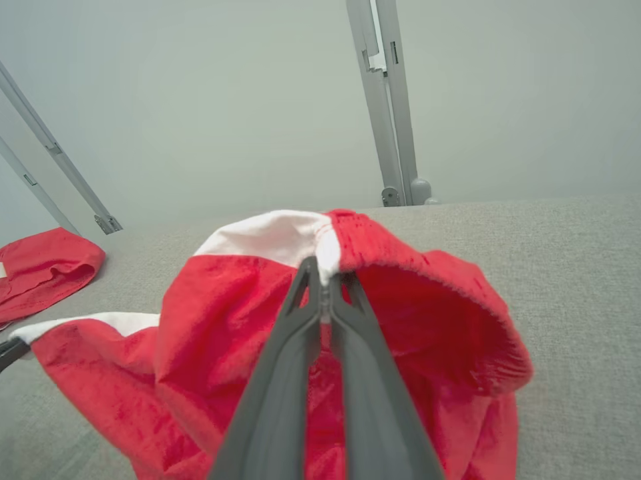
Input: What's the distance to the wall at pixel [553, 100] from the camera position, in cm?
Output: 52.0 cm.
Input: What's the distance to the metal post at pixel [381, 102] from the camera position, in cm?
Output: 60.6 cm.
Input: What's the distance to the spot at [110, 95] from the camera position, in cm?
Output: 79.1 cm.
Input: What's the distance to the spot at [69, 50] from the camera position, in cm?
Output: 74.5 cm.
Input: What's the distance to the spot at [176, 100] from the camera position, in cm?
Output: 74.0 cm.
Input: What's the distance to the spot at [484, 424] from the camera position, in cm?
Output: 16.0 cm.
